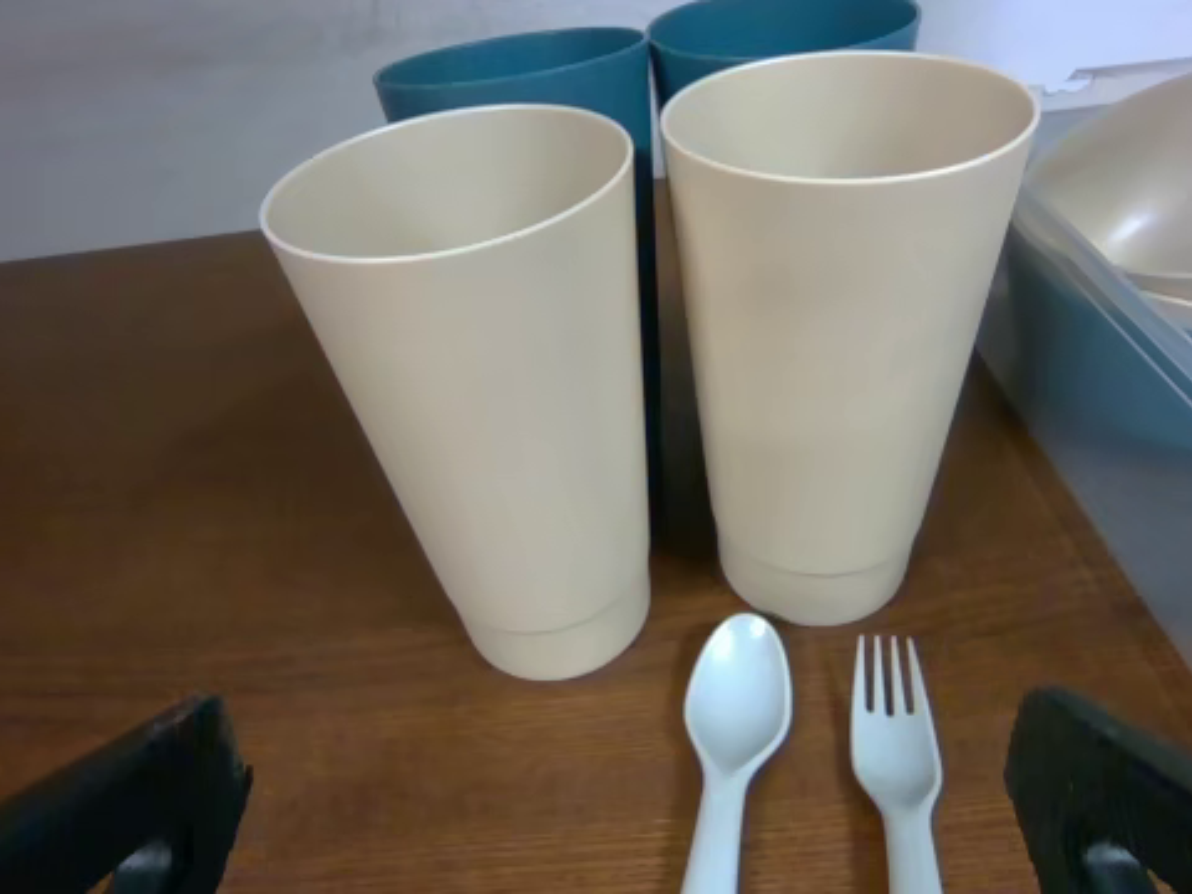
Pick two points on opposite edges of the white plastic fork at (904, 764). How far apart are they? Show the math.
Physical span ≈ 2.4 cm
Edges: (855, 764), (939, 764)
Apparent span = 939 - 855 = 84 px
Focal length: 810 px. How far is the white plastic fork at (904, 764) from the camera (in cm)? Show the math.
Distance = focal length × physical span / apparent span = 810 × 2.4 / 84 = 23.1 cm
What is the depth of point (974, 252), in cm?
18.8
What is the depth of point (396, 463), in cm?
21.1
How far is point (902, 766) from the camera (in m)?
0.237
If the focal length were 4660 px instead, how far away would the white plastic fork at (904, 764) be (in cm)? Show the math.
Distance = focal length × physical span / apparent span = 4660 × 2.4 / 84 = 133.1 cm
